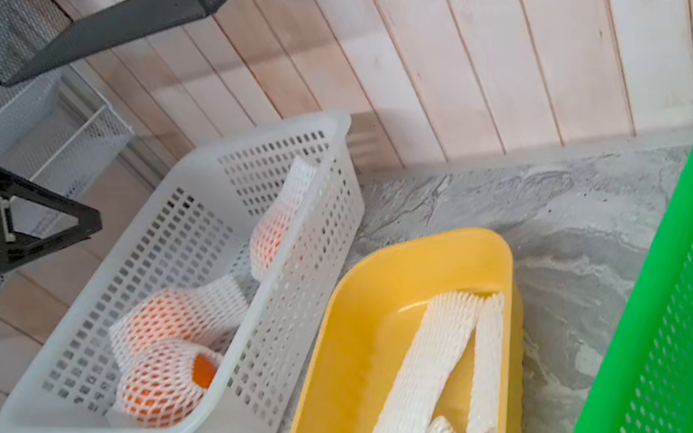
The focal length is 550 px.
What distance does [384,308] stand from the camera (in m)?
0.50

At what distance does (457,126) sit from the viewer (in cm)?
62.4

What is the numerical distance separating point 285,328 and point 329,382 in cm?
7.3

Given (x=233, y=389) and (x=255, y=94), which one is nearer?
(x=233, y=389)

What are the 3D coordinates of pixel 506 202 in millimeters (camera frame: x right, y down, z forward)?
(163, -14, 535)

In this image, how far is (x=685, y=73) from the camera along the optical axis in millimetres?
450

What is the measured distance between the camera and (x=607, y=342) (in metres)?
0.37

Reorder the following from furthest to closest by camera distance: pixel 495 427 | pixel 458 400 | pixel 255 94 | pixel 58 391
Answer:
pixel 255 94 > pixel 58 391 > pixel 458 400 > pixel 495 427

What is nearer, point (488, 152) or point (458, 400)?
point (458, 400)

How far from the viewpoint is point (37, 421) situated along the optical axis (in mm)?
571

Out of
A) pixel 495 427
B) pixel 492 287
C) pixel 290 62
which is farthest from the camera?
pixel 290 62

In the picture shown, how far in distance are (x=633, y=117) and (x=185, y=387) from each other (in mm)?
484

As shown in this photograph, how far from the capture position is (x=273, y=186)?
714 millimetres

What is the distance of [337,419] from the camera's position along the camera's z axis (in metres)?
0.43

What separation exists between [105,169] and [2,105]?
11.2cm

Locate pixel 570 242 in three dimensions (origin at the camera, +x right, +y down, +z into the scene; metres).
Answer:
(0.198, 0.021, 0.453)

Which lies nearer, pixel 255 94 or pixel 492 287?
pixel 492 287

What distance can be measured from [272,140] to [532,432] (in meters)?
0.43

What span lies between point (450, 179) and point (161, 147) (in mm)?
508

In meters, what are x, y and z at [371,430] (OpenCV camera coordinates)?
(0.021, 0.163, 0.437)

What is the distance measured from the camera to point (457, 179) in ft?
1.98

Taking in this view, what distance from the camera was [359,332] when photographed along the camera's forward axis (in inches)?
18.89

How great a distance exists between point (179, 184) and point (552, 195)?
17.10 inches
